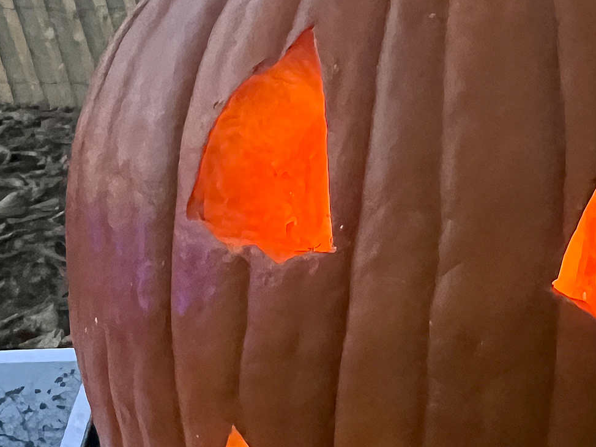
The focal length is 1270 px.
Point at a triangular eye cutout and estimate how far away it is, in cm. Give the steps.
Pixel: (270, 161)
Endpoints: (255, 244), (306, 29)
Size in pixels = √((306 - 255)² + (244 - 29)²) = 221 px
Real size ≈ 9.8 cm
Depth = focal length · real size / size in pixels = 1270 · 9.8 / 221 = 56.3 cm
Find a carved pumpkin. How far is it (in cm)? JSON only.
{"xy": [435, 280], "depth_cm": 52.9}
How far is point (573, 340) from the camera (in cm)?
53.5
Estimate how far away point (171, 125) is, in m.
0.559
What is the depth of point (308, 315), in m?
0.539
